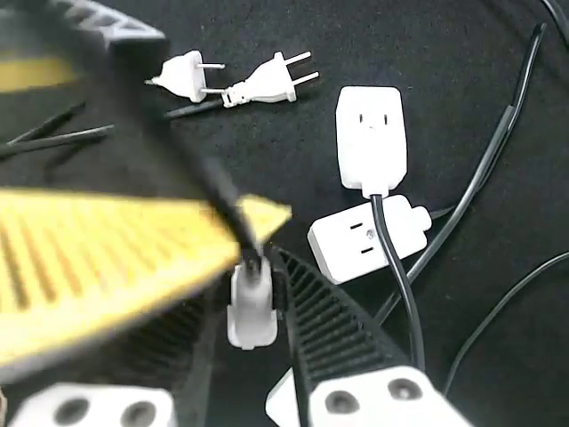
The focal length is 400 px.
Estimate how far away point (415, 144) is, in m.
0.214
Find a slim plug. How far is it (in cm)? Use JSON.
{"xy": [264, 84], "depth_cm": 21.5}
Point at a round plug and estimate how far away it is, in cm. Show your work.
Location: (184, 76)
Edge pixels: (181, 96), (200, 53)
Size in pixels = √((200 − 181)² + (96 − 53)²) = 47 px
True size ≈ 2.4 cm
Distance = focal length × true size ÷ size in pixels = 400 × 2.4 ÷ 47 = 20.4 cm
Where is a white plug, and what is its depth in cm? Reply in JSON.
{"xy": [248, 311], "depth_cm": 11.9}
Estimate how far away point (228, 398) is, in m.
0.188
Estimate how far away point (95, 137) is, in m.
0.222
